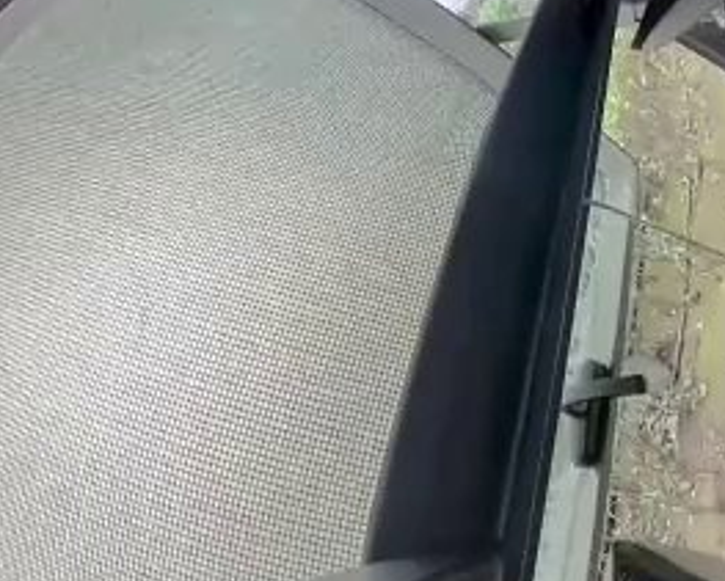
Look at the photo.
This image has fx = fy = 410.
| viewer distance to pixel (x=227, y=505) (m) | 0.318 |
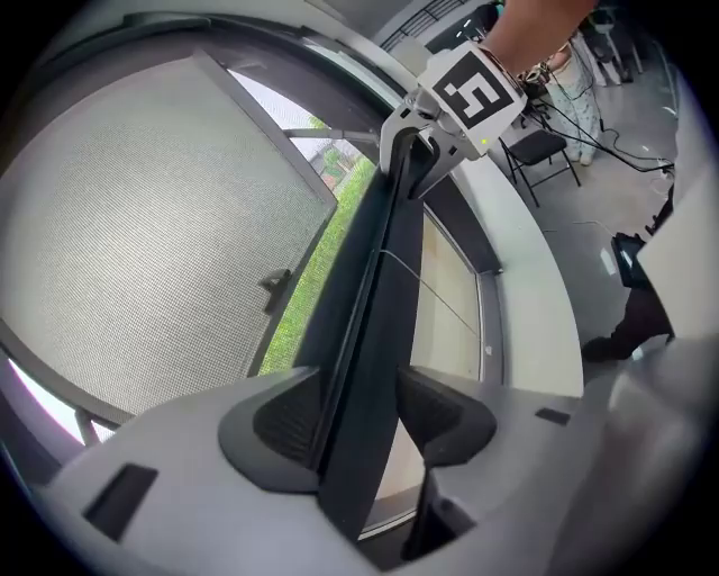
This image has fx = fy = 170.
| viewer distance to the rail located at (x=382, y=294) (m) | 0.153 |
